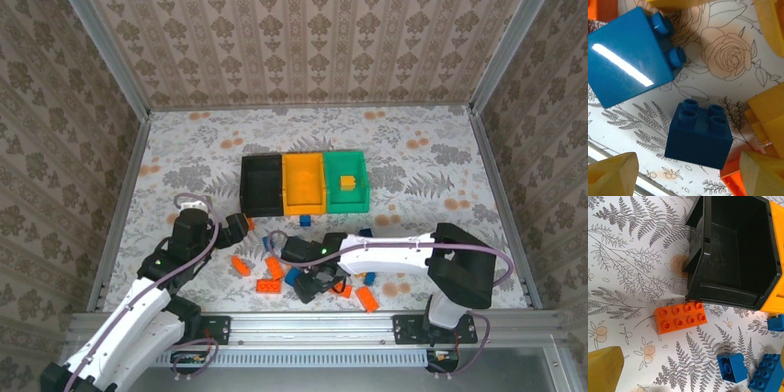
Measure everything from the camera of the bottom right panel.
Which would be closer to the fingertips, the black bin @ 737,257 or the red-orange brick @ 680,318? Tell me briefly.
Nearer: the red-orange brick

